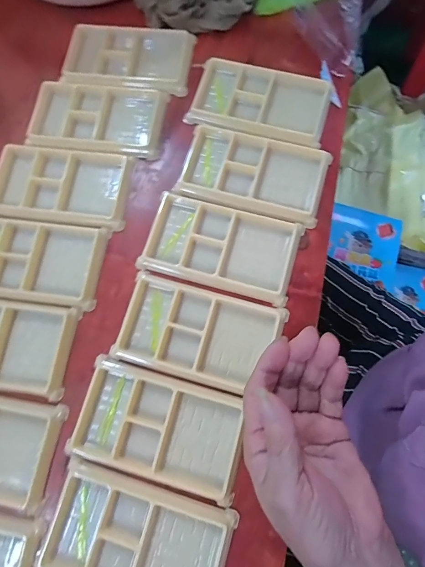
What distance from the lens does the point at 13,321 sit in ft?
1.007

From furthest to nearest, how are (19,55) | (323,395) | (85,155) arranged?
(19,55) → (85,155) → (323,395)

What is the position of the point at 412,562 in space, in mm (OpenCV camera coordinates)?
(128, 179, 218)

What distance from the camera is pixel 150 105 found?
1.199 ft

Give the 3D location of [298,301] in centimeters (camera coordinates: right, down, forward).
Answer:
(7.7, 1.6, 30.3)

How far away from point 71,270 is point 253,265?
0.557 ft

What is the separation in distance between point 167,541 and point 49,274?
0.798ft

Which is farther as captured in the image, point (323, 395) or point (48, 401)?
point (48, 401)

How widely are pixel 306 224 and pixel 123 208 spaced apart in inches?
6.99

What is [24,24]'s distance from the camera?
15.53 inches

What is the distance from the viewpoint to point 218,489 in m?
0.264

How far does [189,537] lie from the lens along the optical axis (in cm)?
26.4

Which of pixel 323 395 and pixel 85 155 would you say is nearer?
pixel 323 395

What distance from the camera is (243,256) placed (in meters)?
0.314

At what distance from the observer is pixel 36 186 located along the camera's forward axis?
34.0 centimetres

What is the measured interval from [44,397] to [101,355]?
0.060m

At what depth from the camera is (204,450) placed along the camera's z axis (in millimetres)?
274

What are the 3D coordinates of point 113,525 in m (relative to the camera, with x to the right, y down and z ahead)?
(-0.076, 0.186, 0.261)

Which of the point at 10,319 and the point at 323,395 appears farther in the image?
the point at 10,319

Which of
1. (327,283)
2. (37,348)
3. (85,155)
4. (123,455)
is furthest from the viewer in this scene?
(327,283)

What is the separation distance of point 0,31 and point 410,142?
34.75 inches

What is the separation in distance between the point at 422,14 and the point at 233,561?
1.459m

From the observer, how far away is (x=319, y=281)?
0.998ft
